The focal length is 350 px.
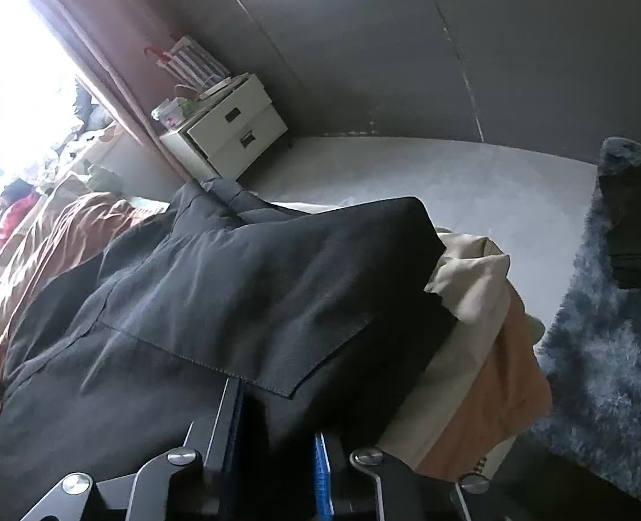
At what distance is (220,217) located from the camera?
0.231 metres

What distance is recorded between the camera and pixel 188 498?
2.55 inches

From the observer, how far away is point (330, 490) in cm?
7.3

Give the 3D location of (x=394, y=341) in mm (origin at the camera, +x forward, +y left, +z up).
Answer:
(127, -28, -29)

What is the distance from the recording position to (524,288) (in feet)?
2.452

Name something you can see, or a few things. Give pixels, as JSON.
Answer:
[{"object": "shaggy blue-grey rug", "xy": [623, 400]}, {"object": "white two-drawer nightstand", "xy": [234, 125]}]

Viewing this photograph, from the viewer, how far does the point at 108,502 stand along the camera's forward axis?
5.7 cm

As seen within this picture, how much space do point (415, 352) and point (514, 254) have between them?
830 mm

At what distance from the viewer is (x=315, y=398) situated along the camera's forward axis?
0.362 ft

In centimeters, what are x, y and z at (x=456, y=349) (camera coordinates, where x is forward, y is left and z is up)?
(14.2, -5.9, -3.6)

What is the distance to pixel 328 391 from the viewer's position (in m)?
0.112

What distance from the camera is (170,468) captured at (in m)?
0.069
